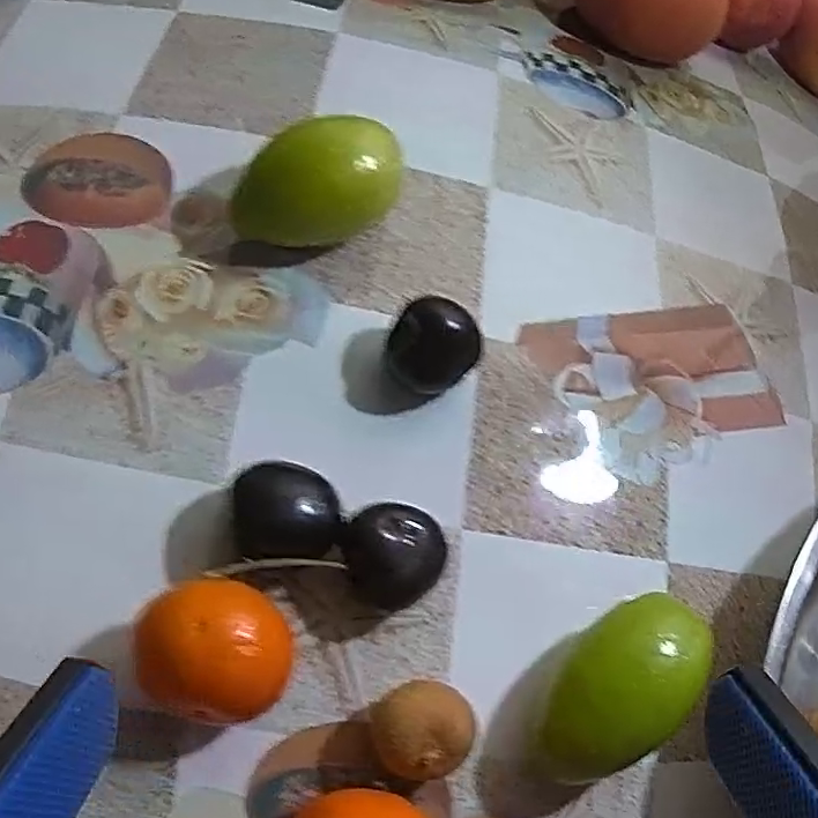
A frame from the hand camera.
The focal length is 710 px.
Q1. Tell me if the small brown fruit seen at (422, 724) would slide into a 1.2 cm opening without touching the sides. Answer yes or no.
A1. no

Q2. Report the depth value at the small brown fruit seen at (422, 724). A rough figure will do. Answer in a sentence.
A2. Measured from the camera, the small brown fruit seen at (422, 724) is 16 cm away.

